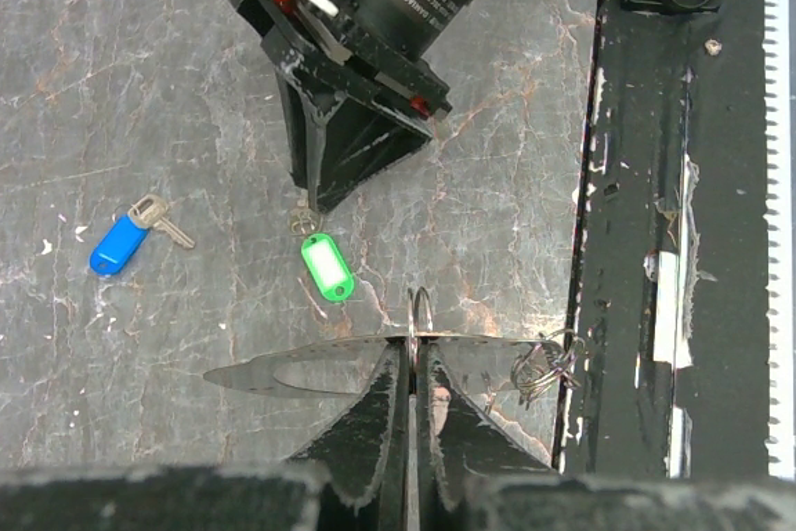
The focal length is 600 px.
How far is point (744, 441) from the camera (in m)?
0.334
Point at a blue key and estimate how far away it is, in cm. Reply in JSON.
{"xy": [125, 237], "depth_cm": 39.4}
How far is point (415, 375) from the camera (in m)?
0.122
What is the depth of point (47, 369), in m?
0.377
